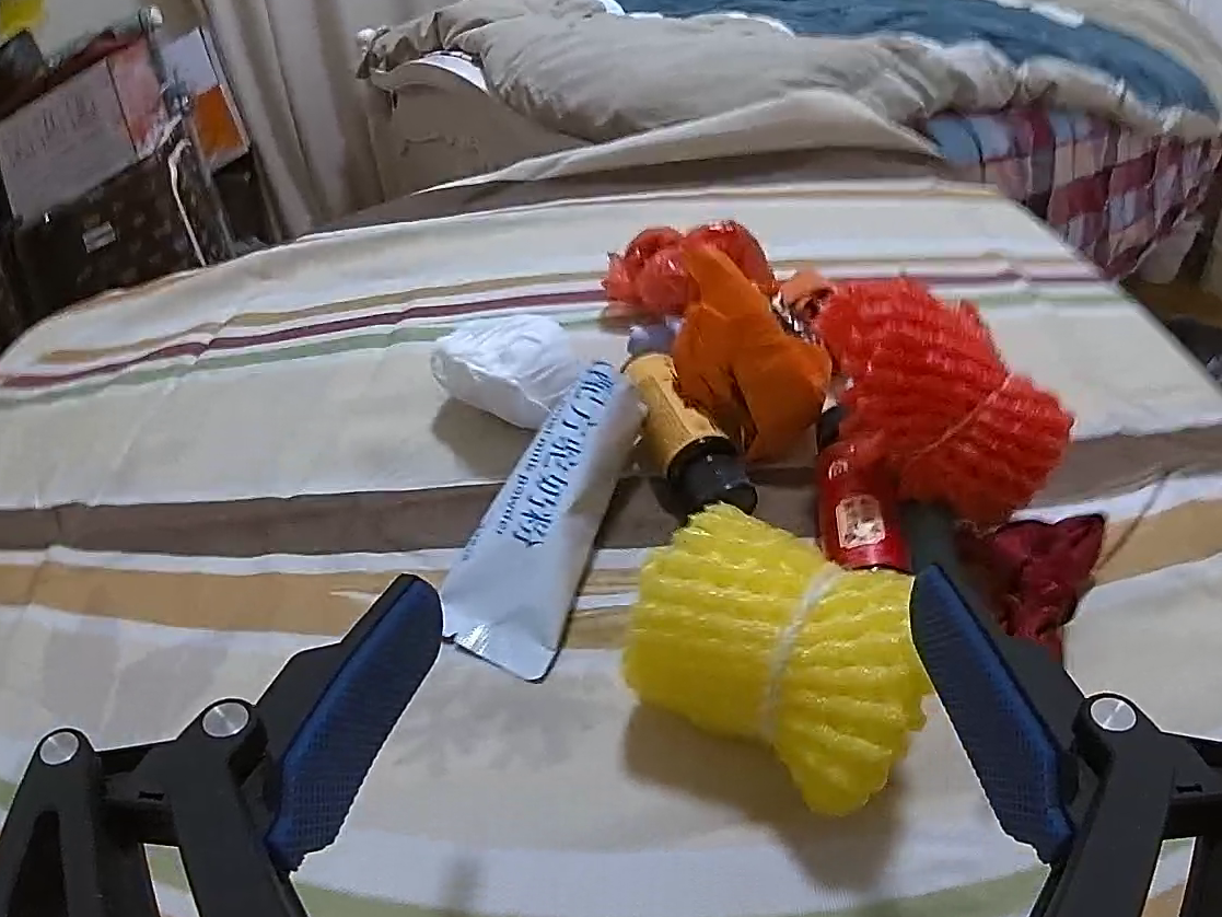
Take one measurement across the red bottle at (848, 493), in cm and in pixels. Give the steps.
True size ≈ 2.1 cm
Edge pixels: (818, 501), (892, 483)
Apparent size = √((892 − 818)² + (501 − 483)²) = 76 px
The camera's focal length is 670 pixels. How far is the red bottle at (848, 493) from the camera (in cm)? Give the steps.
Distance from the camera = focal length × true size ÷ apparent size = 670 × 2.1 ÷ 76 = 18.5 cm
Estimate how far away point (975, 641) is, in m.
0.087
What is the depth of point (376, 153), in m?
1.647
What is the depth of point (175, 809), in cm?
4.9
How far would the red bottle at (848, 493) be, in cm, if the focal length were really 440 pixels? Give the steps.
Distance from the camera = focal length × true size ÷ apparent size = 440 × 2.1 ÷ 76 = 12.2 cm
